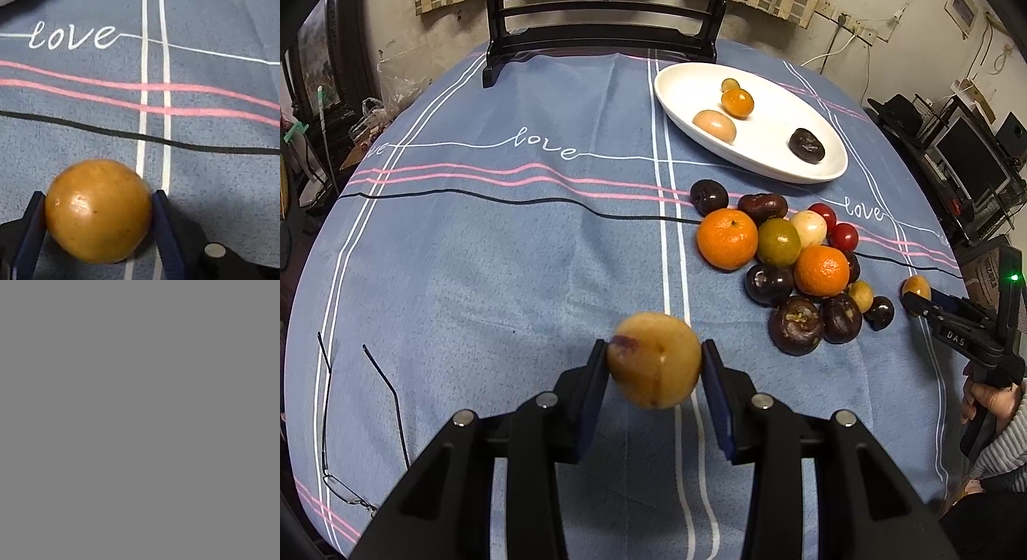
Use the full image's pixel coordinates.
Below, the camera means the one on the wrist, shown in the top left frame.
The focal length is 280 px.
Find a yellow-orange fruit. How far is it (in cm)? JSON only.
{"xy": [98, 210], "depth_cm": 9.8}
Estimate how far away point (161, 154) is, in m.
0.135
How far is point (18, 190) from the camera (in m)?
0.133
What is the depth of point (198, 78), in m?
0.157
